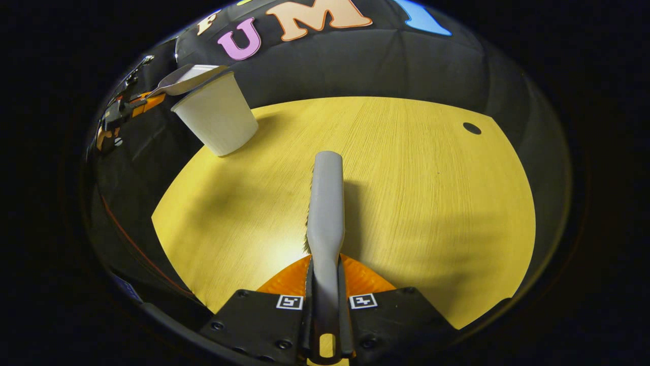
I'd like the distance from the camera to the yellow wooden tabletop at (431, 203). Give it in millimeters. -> approximately 151 mm
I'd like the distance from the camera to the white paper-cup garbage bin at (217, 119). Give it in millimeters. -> approximately 229 mm
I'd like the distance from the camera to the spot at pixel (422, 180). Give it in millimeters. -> approximately 170 mm
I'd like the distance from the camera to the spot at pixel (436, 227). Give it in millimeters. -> approximately 134 mm
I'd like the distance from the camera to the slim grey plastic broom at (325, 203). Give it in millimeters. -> approximately 123 mm
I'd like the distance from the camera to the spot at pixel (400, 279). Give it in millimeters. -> approximately 114 mm
